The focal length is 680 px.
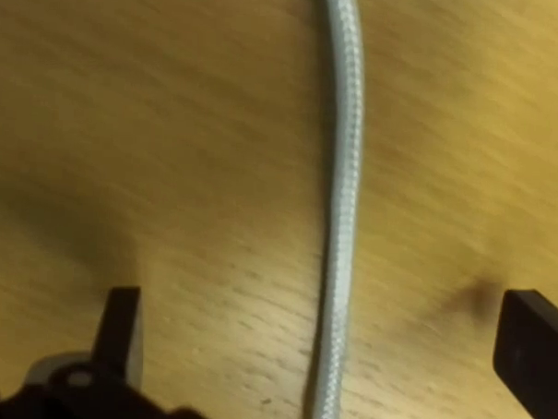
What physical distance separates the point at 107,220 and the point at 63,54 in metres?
0.04

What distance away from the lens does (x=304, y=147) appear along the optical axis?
15.2cm

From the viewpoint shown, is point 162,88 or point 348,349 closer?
point 162,88

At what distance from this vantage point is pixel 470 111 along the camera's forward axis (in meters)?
0.15

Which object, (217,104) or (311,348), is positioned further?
(311,348)

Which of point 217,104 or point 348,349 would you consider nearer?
point 217,104

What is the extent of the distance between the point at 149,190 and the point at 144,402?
0.190 ft

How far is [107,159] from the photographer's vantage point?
0.15 meters

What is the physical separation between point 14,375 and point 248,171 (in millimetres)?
79

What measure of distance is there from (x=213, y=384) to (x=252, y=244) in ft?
0.13

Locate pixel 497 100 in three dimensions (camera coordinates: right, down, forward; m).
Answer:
(0.047, -0.024, 0.154)

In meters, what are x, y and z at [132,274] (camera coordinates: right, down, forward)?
(-0.035, 0.015, 0.158)

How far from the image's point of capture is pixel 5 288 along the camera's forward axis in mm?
155

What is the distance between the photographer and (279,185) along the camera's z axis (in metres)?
0.15

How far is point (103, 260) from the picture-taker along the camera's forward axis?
156 mm

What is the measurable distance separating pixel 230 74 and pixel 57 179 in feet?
0.15

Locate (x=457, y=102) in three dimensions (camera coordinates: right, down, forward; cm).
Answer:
(3.8, -2.3, 15.3)

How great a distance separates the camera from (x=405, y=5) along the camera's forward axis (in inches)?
5.70

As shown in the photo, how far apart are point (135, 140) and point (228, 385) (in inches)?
2.65

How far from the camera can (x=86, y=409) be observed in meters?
0.10

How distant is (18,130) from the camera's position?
14.3cm
